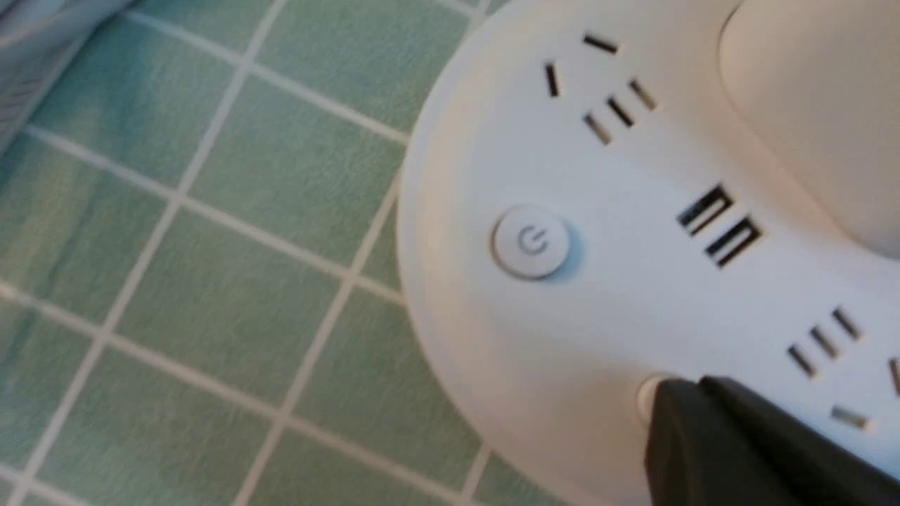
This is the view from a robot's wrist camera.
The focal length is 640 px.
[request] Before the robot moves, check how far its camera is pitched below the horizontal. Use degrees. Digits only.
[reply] 82
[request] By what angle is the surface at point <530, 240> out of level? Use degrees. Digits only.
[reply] 3
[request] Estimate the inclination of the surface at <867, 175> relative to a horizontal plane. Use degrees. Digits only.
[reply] 88
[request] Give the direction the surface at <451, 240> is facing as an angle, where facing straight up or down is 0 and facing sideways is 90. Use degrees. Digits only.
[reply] 16
